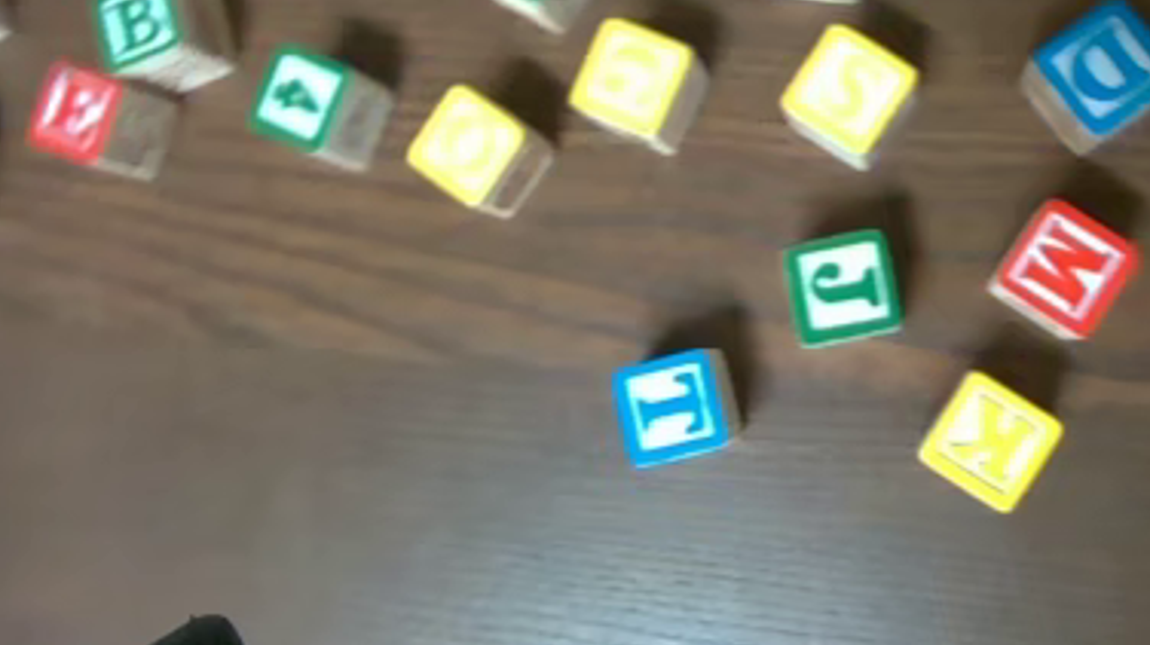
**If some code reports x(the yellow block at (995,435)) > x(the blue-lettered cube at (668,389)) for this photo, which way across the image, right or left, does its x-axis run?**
Right.

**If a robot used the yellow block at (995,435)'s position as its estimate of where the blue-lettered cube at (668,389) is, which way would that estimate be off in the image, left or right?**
Right.

